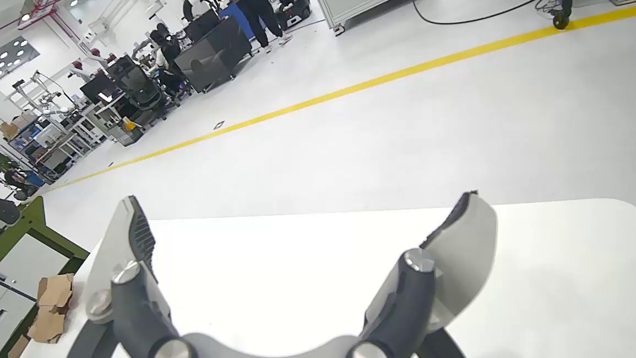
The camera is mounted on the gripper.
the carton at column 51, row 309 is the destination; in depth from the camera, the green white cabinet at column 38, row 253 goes closer
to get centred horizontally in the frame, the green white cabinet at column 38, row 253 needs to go right.
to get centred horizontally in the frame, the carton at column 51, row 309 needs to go right.
